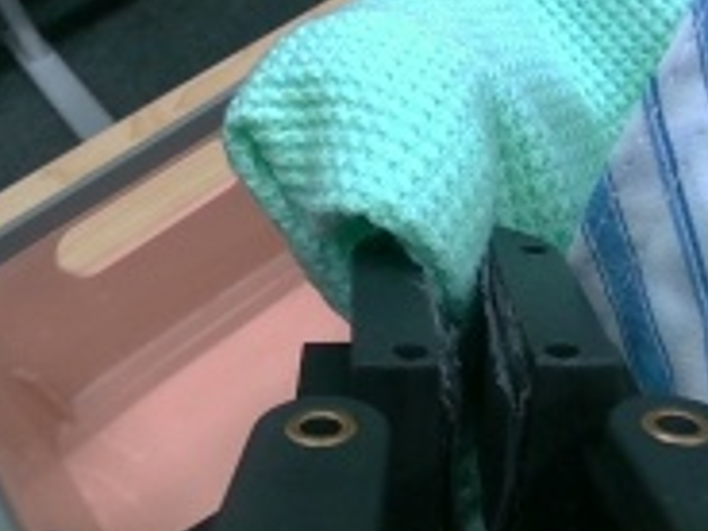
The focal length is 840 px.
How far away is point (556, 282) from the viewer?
0.313 ft

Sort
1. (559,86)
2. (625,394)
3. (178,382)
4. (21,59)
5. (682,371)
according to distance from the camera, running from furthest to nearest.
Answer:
(21,59)
(178,382)
(559,86)
(682,371)
(625,394)

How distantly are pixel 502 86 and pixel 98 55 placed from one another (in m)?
1.74

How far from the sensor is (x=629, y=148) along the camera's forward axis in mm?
109

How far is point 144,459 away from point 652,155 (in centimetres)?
26.8

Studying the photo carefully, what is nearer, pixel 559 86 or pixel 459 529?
pixel 459 529

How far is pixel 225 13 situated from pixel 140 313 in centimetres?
147.8

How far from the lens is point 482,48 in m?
0.11

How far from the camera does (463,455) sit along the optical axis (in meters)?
0.10

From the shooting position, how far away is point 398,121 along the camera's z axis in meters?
0.10

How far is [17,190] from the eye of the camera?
1.509 feet

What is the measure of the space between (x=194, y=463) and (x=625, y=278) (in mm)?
251

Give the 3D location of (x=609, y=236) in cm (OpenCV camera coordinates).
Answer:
(3.4, -0.4, 10.9)

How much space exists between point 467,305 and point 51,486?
24.1 centimetres

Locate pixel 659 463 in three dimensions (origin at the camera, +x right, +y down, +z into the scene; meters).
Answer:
(0.026, 0.017, 0.068)

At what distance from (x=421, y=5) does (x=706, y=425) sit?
0.07 meters

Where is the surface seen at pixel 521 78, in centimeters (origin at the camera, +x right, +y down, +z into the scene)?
(2.3, -2.5, 11.3)

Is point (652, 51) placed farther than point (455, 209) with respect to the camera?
Yes

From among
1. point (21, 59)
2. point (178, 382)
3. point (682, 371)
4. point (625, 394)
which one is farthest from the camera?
point (21, 59)

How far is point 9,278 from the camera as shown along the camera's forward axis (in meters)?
0.31

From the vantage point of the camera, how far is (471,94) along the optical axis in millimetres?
104

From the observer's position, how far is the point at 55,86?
65.08 inches
